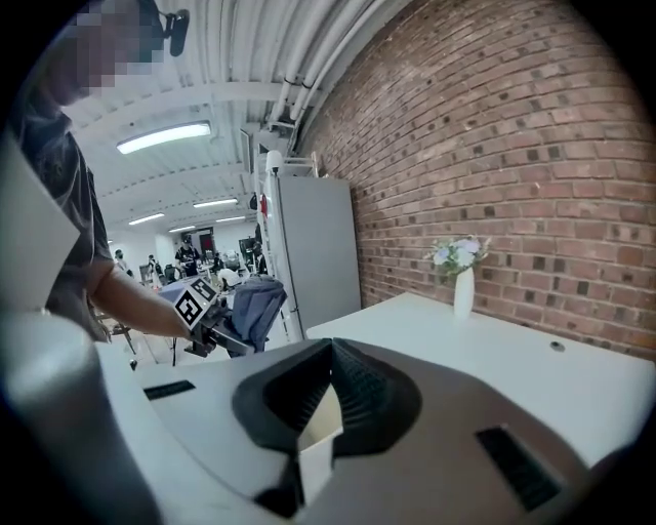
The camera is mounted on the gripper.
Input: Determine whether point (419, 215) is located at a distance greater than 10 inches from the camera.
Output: yes
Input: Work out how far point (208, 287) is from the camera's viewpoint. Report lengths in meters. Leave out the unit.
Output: 0.285
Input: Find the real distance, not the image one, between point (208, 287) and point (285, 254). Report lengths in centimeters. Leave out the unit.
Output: 61.3
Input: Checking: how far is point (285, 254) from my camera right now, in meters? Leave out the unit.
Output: 0.889
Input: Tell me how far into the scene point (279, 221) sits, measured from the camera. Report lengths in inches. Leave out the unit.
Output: 33.4
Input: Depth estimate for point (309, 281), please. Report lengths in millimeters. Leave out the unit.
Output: 969
